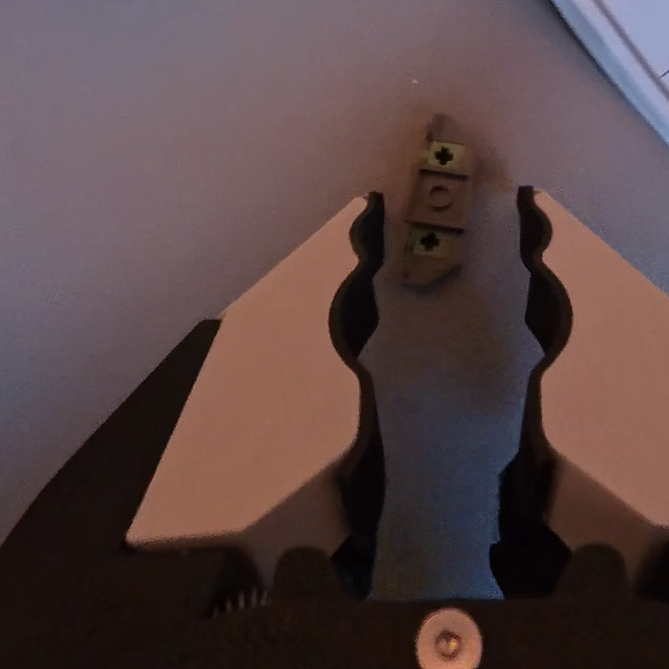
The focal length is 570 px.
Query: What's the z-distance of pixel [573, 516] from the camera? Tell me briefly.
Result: About 6.9 cm.
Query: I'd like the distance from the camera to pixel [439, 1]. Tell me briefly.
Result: Pixel [439, 1] sits about 15.6 cm away.
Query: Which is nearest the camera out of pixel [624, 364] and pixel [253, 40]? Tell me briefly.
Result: It looks like pixel [624, 364] is nearer.
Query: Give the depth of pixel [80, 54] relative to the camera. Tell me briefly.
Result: Its depth is about 17.5 cm.
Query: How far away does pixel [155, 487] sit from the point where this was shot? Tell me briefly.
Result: Looks like 7.7 cm.
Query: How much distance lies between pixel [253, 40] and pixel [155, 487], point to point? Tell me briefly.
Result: About 13.7 cm.
